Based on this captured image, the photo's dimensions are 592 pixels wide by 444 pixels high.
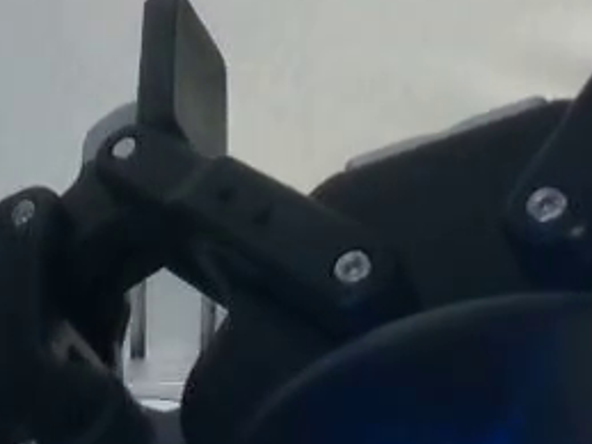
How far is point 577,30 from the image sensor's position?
67.7 centimetres

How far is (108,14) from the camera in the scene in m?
0.648

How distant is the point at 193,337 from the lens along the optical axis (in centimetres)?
79.1

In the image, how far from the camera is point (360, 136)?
708 mm

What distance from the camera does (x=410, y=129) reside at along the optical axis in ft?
2.321

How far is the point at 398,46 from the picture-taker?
2.213ft

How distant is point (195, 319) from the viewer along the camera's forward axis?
782mm
